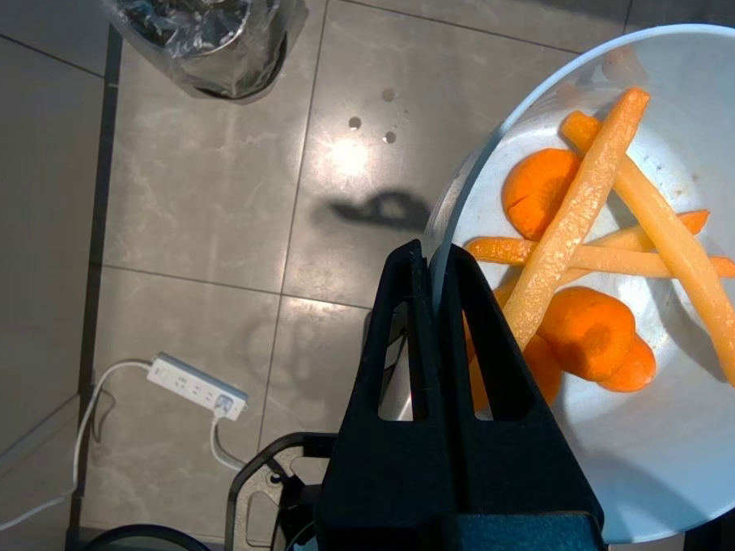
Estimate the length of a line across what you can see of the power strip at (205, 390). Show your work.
Actual size ~ 21.0 cm
Endpoints: (152, 364), (243, 409)
Apparent size = sqrt((243 - 152)**2 + (409 - 364)**2) = 102 px
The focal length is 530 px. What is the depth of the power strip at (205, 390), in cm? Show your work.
Distance from the camera = focal length * actual size / apparent size = 530 * 21.0 / 102 = 109.1 cm
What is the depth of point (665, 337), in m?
0.173
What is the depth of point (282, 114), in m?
1.036
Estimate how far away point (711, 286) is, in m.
0.143
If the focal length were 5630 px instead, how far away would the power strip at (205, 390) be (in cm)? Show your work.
Distance from the camera = focal length * actual size / apparent size = 5630 * 21.0 / 102 = 1159.1 cm
